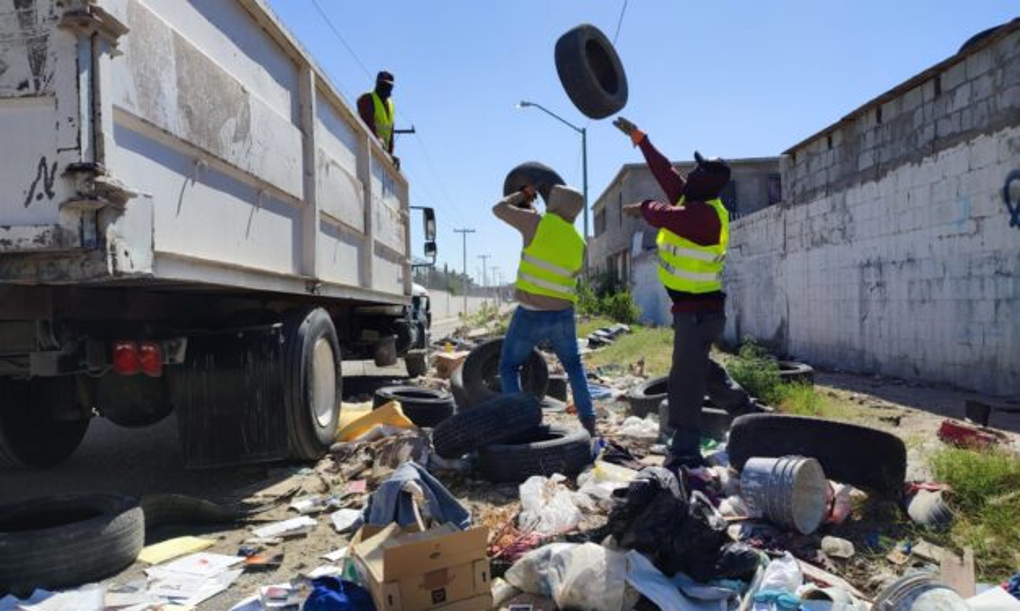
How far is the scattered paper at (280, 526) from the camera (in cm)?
381.4
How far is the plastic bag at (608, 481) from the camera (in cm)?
419.5
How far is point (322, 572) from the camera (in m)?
3.166
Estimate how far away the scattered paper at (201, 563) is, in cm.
329.9
